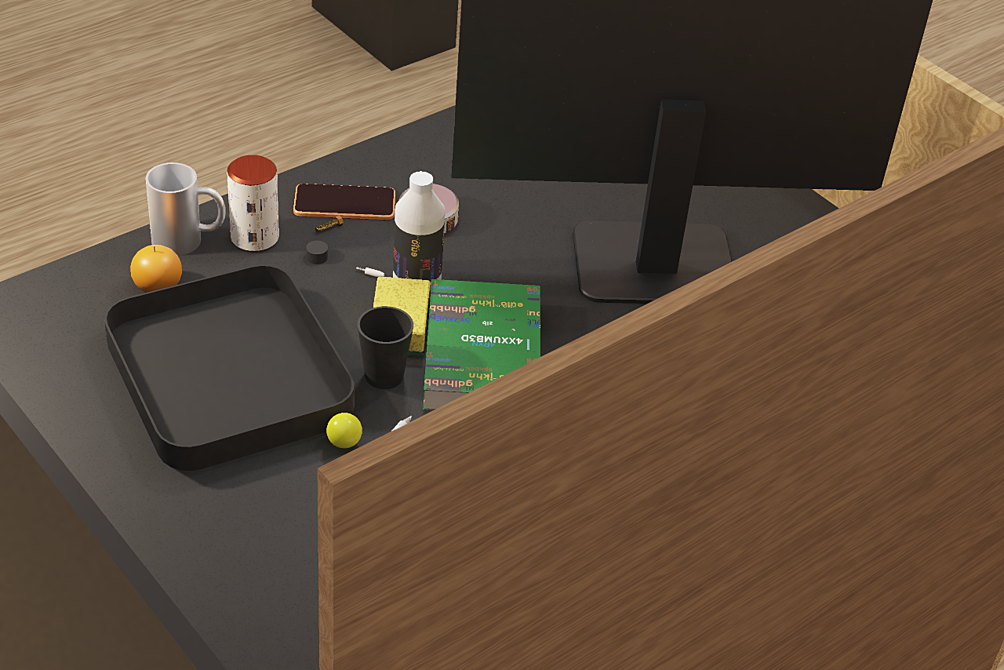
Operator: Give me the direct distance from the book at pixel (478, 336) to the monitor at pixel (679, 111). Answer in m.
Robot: 0.38 meters
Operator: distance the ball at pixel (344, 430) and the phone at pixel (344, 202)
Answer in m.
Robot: 0.48 meters
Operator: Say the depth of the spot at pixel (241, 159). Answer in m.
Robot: 2.24 meters
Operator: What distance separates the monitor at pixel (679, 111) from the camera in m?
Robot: 2.11 meters
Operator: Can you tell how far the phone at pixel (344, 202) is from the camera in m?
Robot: 2.37 meters
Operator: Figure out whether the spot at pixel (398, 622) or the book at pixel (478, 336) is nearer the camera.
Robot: The spot at pixel (398, 622)
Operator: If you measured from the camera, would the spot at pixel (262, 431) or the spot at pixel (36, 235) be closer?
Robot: The spot at pixel (262, 431)
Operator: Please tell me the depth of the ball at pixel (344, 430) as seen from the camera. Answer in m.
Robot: 1.99 meters
